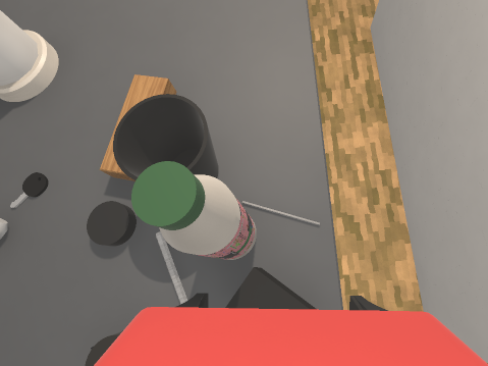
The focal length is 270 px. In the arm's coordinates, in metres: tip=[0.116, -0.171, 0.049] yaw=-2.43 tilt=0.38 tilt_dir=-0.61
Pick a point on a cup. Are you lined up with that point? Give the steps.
Cup: pixel (164, 137)
Spot straight below the gripper: (280, 299)
Offset right in the picture ~ -0.109 m
Offset up in the picture ~ 0.139 m
Picture right, in the arm's axes = (cos(yaw), sin(yaw)) = (cos(-2.43), sin(-2.43)) = (-0.757, -0.653)
Picture up, in the arm's axes = (-sin(yaw), cos(yaw)) = (0.653, -0.757)
Move = offset right * picture right + offset up * picture up = -0.109 * (-0.757, -0.653) + 0.139 * (0.653, -0.757) = (0.173, -0.034) m
Target = tip + move = (0.116, -0.171) + (0.173, -0.034) = (0.289, -0.205) m
Distance to move = sqrt(0.173**2 + (-0.034)**2) = 0.176 m
Lined up (within 0.02 m)? 0.176 >= 0.02, so no
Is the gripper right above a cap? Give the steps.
Cap: pixel (111, 223)
Spot straight below the gripper: (280, 299)
Offset right in the picture ~ -0.163 m
Offset up in the picture ~ 0.060 m
Picture right, in the arm's axes = (cos(yaw), sin(yaw)) = (cos(-2.43), sin(-2.43)) = (-0.757, -0.653)
Picture up, in the arm's axes = (-sin(yaw), cos(yaw)) = (0.653, -0.757)
Move = offset right * picture right + offset up * picture up = -0.163 * (-0.757, -0.653) + 0.060 * (0.653, -0.757) = (0.163, 0.061) m
Target = tip + move = (0.116, -0.171) + (0.163, 0.061) = (0.279, -0.110) m
Distance to move = sqrt(0.163**2 + 0.061**2) = 0.174 m
Lined up (within 0.02 m)? 0.174 >= 0.02, so no
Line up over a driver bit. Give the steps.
Driver bit: pixel (281, 212)
Spot straight below the gripper: (280, 299)
Offset right in the picture ~ -0.001 m
Offset up in the picture ~ 0.072 m
Picture right, in the arm's axes = (cos(yaw), sin(yaw)) = (cos(-2.43), sin(-2.43)) = (-0.757, -0.653)
Picture up, in the arm's axes = (-sin(yaw), cos(yaw)) = (0.653, -0.757)
Move = offset right * picture right + offset up * picture up = -0.001 * (-0.757, -0.653) + 0.072 * (0.653, -0.757) = (0.048, -0.054) m
Target = tip + move = (0.116, -0.171) + (0.048, -0.054) = (0.164, -0.225) m
Distance to move = sqrt(0.048**2 + (-0.054)**2) = 0.072 m
Already lined up (within 0.02 m)? 0.072 >= 0.02, so no
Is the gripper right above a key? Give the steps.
Key: pixel (32, 188)
Spot straight below the gripper: (280, 299)
Offset right in the picture ~ -0.268 m
Offset up in the picture ~ 0.100 m
Picture right, in the arm's axes = (cos(yaw), sin(yaw)) = (cos(-2.43), sin(-2.43)) = (-0.757, -0.653)
Picture up, in the arm's axes = (-sin(yaw), cos(yaw)) = (0.653, -0.757)
Move = offset right * picture right + offset up * picture up = -0.268 * (-0.757, -0.653) + 0.100 * (0.653, -0.757) = (0.268, 0.099) m
Target = tip + move = (0.116, -0.171) + (0.268, 0.099) = (0.384, -0.072) m
Distance to move = sqrt(0.268**2 + 0.099**2) = 0.286 m
Lined up (within 0.02 m)? 0.286 >= 0.02, so no
